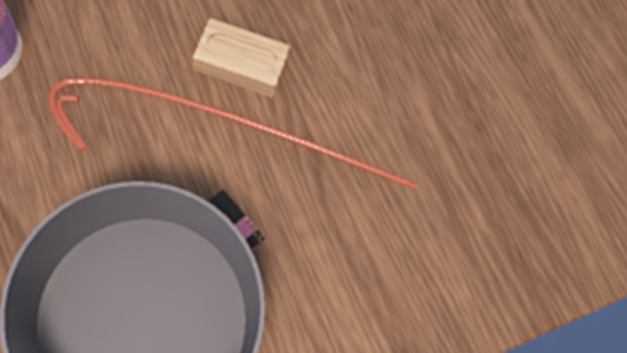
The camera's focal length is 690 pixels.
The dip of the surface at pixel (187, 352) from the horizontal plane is 0 deg.
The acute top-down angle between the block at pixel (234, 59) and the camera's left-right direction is 17 deg.
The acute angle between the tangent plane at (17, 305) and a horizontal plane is 88 deg.
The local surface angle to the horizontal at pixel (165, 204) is 87 deg.
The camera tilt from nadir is 20 deg.
